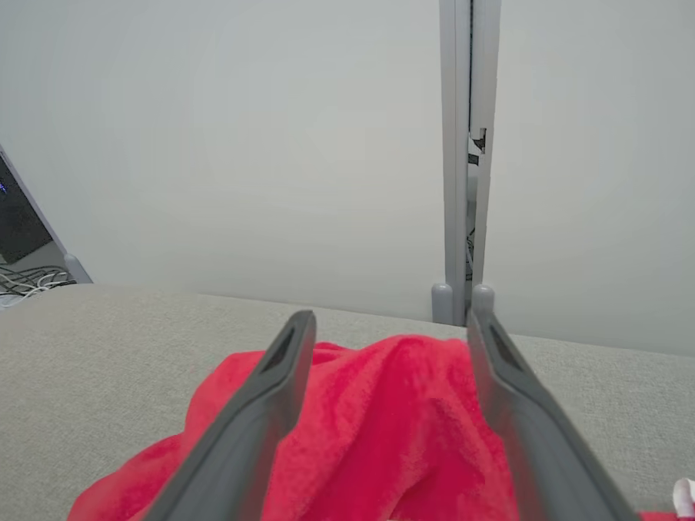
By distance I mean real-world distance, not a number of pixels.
What is the distance between point (x=636, y=400) and point (x=71, y=337), measured point to point?
58.5 cm.
which one is more distant point (x=76, y=207) or point (x=71, y=337)
Point (x=76, y=207).
Depth-wise, point (x=194, y=93) or point (x=34, y=183): which comes first?
Point (x=194, y=93).
point (x=636, y=400) further from lens than point (x=173, y=420)
Write 1 for yes and 0 for no.
0
Does the gap between the lens and point (x=113, y=349) exceed 90 cm? Write 1 for yes and 0 for no.
0
